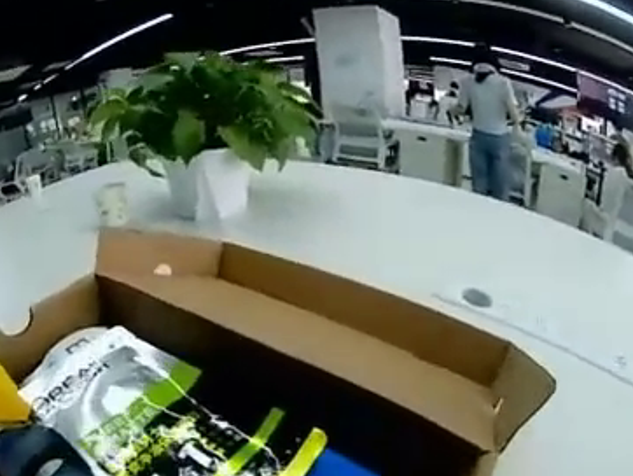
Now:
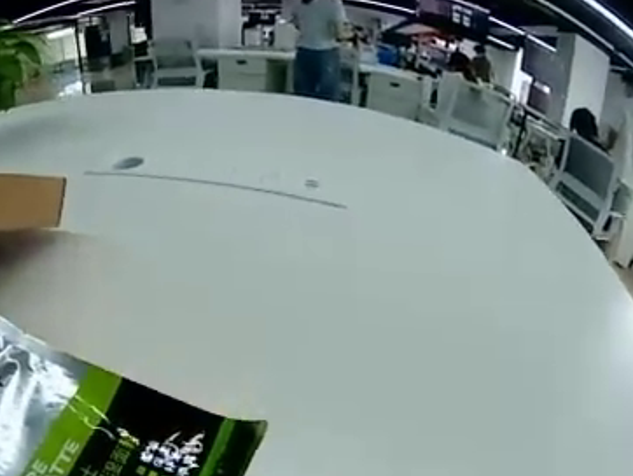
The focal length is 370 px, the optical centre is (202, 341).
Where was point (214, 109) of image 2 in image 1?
[485, 223]
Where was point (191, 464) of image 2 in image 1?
out of view
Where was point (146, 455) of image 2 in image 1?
out of view
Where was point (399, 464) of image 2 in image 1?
out of view
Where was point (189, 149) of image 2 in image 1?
[514, 289]
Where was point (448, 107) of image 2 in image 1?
[614, 208]
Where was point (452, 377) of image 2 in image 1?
out of view
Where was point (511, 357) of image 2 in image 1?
out of view
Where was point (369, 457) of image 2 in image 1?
out of view
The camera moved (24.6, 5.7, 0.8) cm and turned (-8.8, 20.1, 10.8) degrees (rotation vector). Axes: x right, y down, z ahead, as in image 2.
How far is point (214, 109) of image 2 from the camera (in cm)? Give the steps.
Same point in image 1: (485, 223)
Lens distortion: too large to triangulate
Depth ≈ 60.1 cm
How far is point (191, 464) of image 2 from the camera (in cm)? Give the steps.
Same point in image 1: out of view, so can't triangulate
Depth ≈ 13.6 cm
